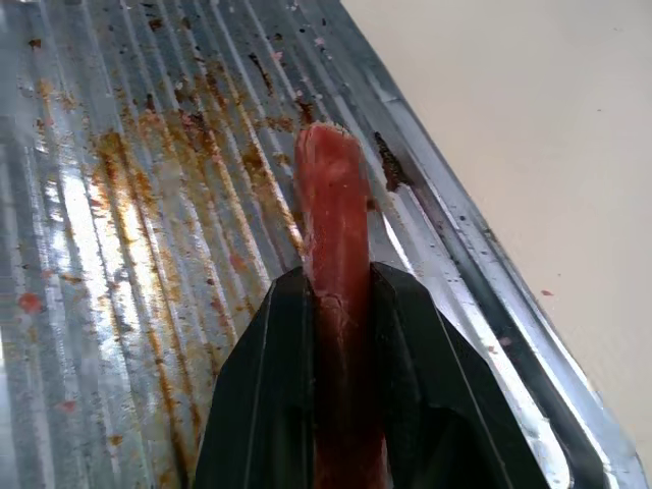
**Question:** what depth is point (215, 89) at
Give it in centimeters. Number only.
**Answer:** 13.7

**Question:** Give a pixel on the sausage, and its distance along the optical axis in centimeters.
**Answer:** (331, 194), 9.9 cm

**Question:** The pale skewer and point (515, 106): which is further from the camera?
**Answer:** not in frame

